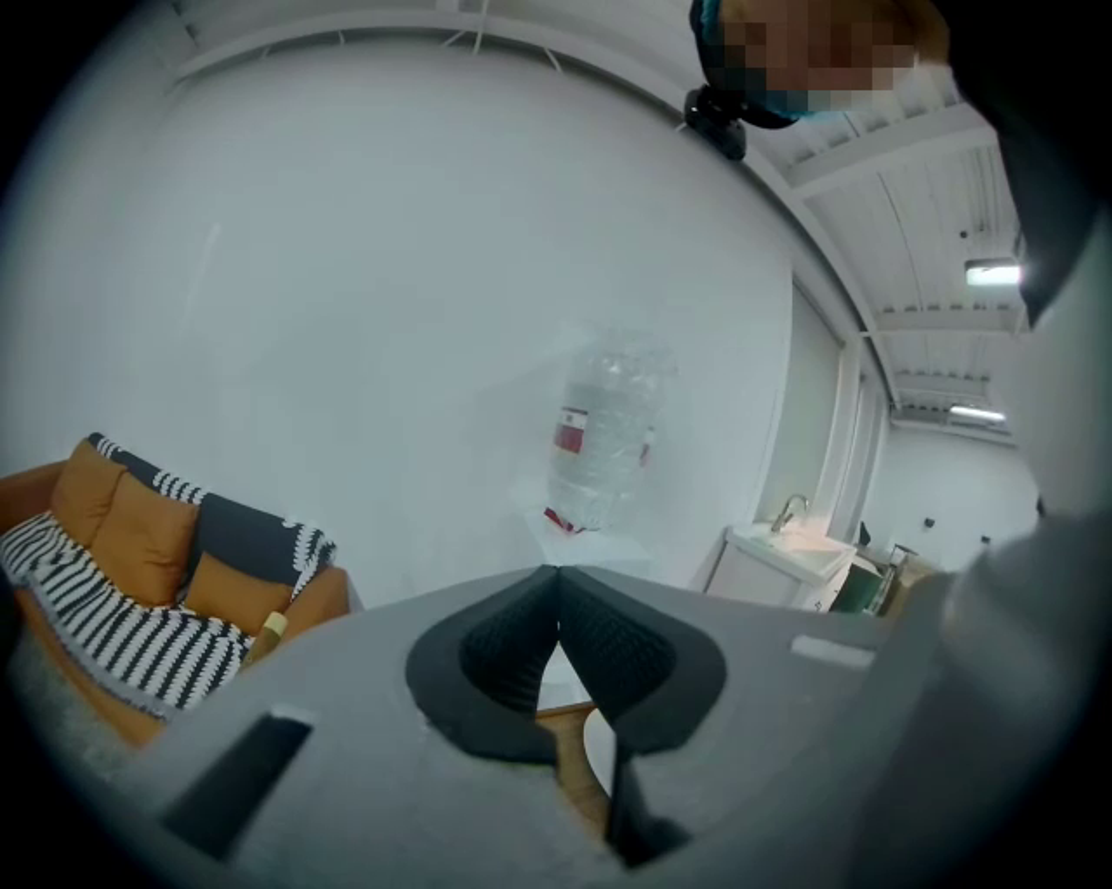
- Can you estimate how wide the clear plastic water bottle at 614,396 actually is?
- Around 224 millimetres, I'd say.
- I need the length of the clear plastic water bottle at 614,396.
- I'd guess 523 millimetres.
